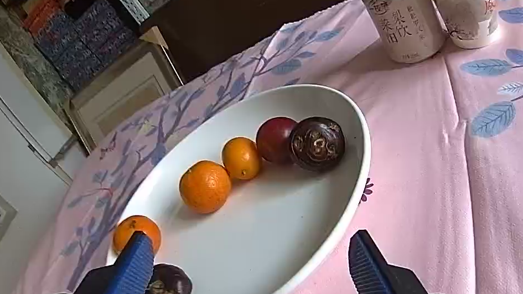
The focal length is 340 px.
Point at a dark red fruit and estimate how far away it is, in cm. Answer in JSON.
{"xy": [273, 137], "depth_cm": 27.4}
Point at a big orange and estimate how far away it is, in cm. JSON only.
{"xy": [205, 186], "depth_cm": 28.2}
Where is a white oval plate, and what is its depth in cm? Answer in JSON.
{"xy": [248, 254], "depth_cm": 24.0}
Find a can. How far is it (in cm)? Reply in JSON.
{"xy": [399, 4], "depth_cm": 26.3}
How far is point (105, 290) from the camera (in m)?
0.08
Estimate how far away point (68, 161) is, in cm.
146.9
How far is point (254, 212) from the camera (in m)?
0.27
